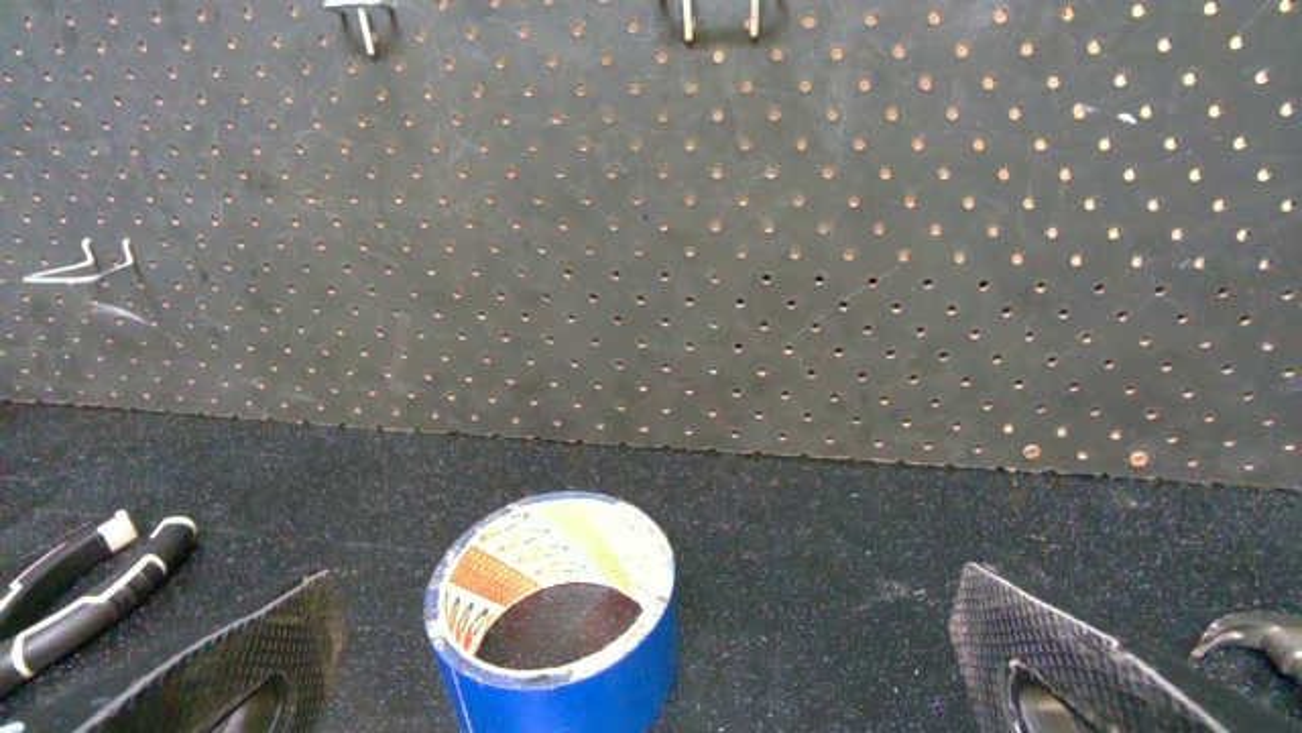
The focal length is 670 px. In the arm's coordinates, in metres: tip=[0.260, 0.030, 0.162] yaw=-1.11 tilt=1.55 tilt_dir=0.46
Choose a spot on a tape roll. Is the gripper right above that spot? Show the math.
Tape roll: at (554, 609)
Going straight down, the gripper lands: below the image
Offset right in the image ≈ -0.049 m
Offset up in the image ≈ 0.131 m
Image right, in the arm's axes = (cos(yaw), sin(yaw)) = (cos(-1.11), sin(-1.11)) = (0.445, -0.896)
Image up, in the arm's axes = (-sin(yaw), cos(yaw)) = (0.896, 0.445)
Move = offset right × image right + offset up × image up = -0.049 × (0.445, -0.896) + 0.131 × (0.896, 0.445) = (0.096, 0.102) m
Goal = tip + move = (0.260, 0.030) + (0.096, 0.102) = (0.356, 0.132) m
Distance to move = √(0.096² + 0.102²) = 0.140 m
Lined up (within 0.02 m)? 0.140 ≥ 0.02, so no
